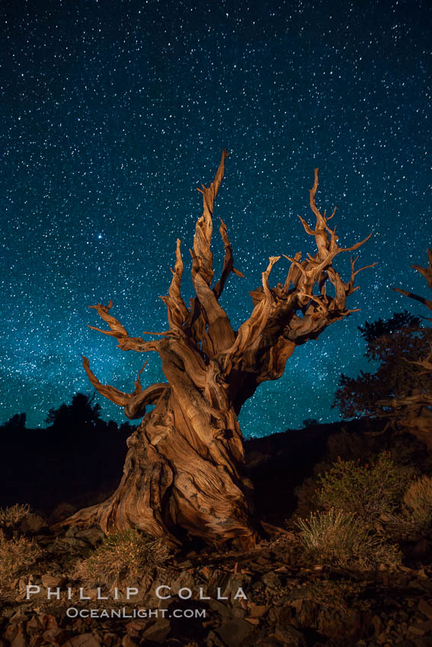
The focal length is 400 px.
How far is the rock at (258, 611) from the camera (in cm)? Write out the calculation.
Opposite edges: (249, 607), (268, 607)
Real size ≈ 21.6 cm
Size in the image = 268 - 249 = 19 px
Distance = focal length × real size / size in the image = 400 × 21.6 / 19 = 454.7 cm
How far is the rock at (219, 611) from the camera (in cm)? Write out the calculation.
Opposite edges: (220, 599), (220, 621)
Real size ≈ 24.7 cm
Size in the image = 621 - 599 = 22 px
Distance = focal length × real size / size in the image = 400 × 24.7 / 22 = 449.1 cm
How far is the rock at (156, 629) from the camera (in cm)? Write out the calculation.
Opposite edges: (143, 632), (170, 632)
Real size ≈ 27.1 cm
Size in the image = 170 - 143 = 27 px
Distance = focal length × real size / size in the image = 400 × 27.1 / 27 = 401.5 cm
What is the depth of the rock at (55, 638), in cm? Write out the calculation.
Opposite edges: (42, 636), (68, 636)
Real size ≈ 26.7 cm
Size in the image = 68 - 42 = 26 px
Distance = focal length × real size / size in the image = 400 × 26.7 / 26 = 410.8 cm
